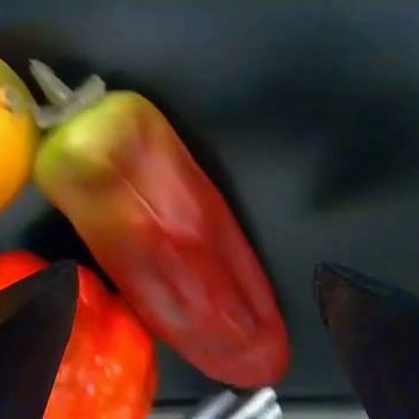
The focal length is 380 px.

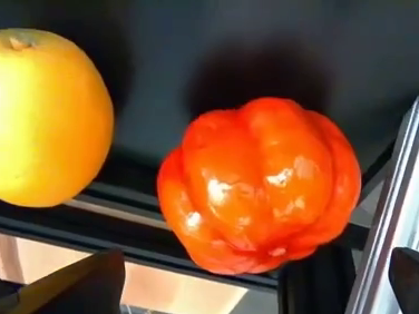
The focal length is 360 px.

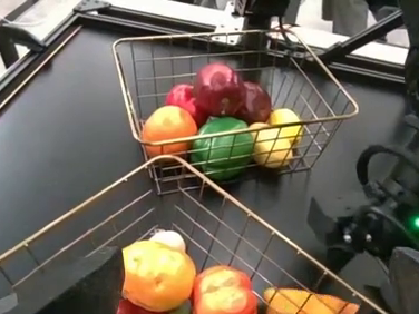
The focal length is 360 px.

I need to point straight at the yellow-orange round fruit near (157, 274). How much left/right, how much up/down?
left by 75 millimetres / down by 116 millimetres

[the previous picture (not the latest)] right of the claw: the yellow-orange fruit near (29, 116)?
nope

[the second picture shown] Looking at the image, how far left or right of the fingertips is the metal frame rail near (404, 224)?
right by 60 millimetres

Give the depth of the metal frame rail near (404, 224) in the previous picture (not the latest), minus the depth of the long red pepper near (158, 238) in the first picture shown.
30 millimetres

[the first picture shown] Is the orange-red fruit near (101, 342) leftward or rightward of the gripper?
left

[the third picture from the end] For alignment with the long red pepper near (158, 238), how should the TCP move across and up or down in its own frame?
left by 12 millimetres / up by 10 millimetres

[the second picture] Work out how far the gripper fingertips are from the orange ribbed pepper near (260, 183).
31 millimetres

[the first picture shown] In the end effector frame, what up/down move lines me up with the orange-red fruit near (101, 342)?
down by 30 millimetres

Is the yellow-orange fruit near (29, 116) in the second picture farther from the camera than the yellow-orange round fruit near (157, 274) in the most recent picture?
nope

